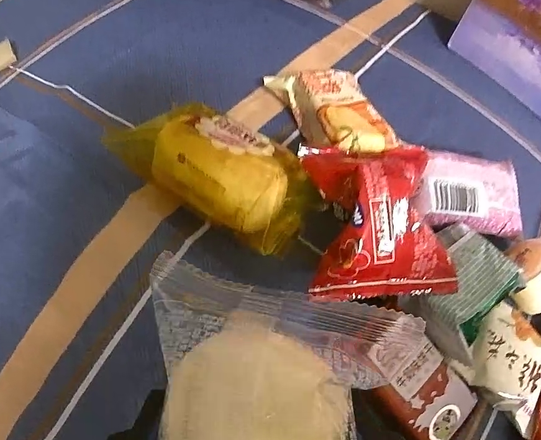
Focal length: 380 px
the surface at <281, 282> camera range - 196 mm
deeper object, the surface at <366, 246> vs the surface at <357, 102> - the surface at <357, 102>
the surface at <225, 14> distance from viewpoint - 321 mm
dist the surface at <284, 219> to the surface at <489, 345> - 135 mm
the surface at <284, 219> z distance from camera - 189 mm
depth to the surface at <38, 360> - 158 mm
